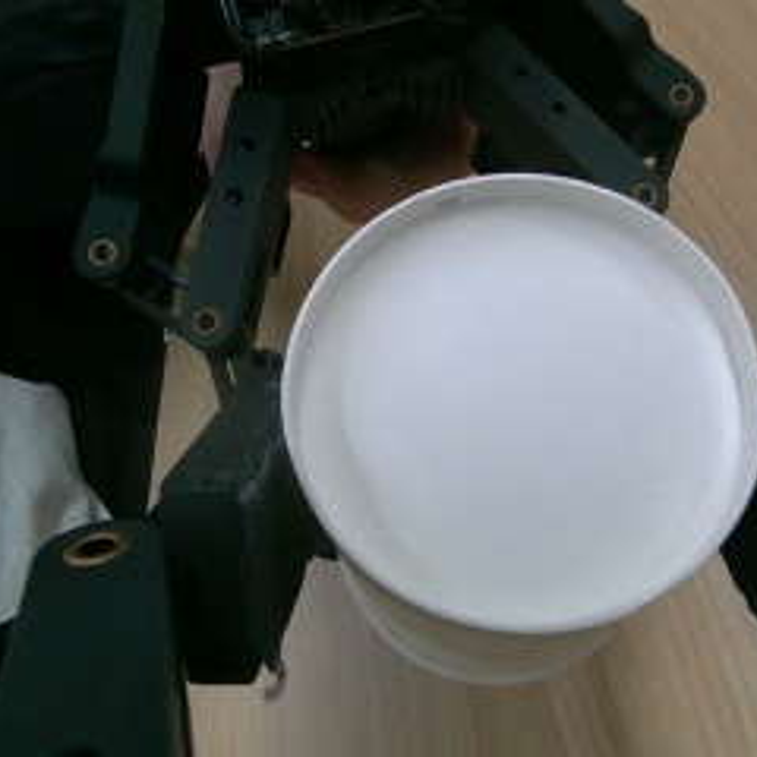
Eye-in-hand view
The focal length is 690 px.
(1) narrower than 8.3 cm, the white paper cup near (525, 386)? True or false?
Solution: True
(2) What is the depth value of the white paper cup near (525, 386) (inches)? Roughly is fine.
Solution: It's about 3 in away.
